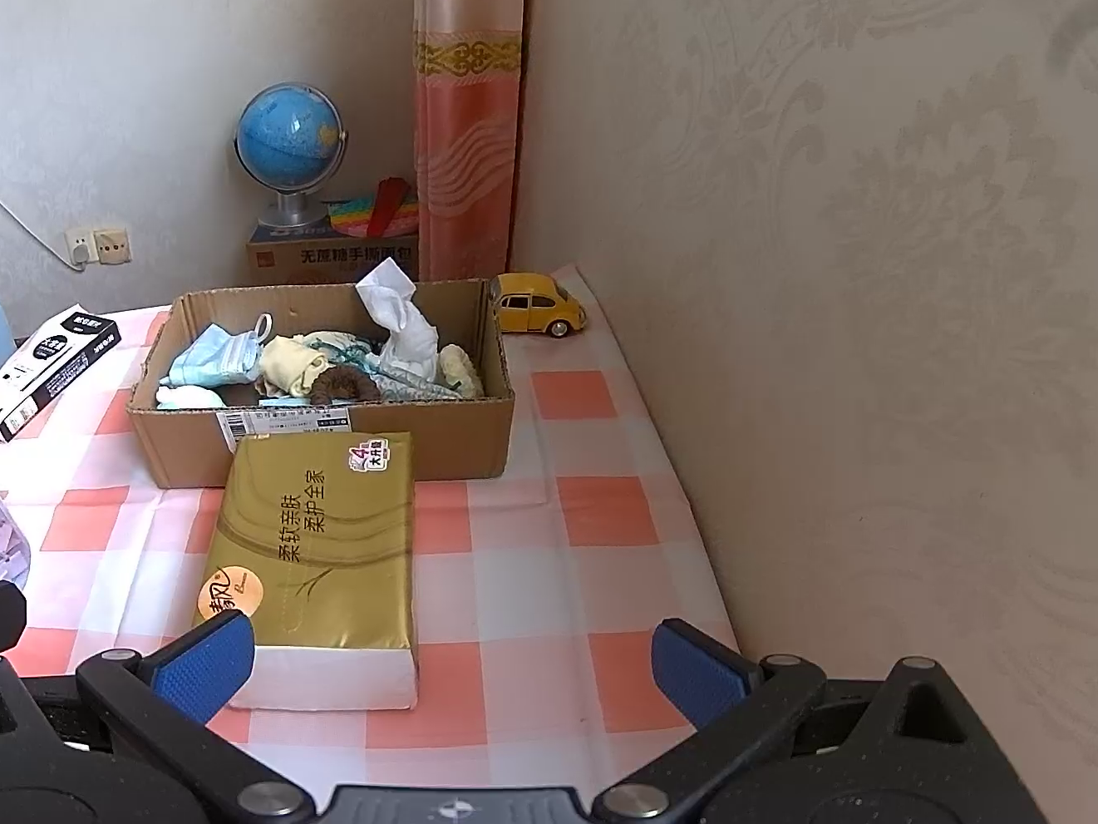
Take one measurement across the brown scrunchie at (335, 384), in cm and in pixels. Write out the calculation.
True size ~ 3.7 cm
Edge pixels: (311, 387), (372, 382)
Size in pixels = sqrt((372 - 311)**2 + (387 - 382)**2) = 61 px
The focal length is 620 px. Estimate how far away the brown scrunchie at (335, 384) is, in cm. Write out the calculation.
Distance = focal length * true size / size in pixels = 620 * 3.7 / 61 = 37.6 cm
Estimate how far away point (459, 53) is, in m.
0.700
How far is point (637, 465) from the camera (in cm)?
39.3
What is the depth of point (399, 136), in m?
1.146
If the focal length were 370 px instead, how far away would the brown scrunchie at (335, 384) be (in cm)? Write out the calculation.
Distance = focal length * true size / size in pixels = 370 * 3.7 / 61 = 22.4 cm
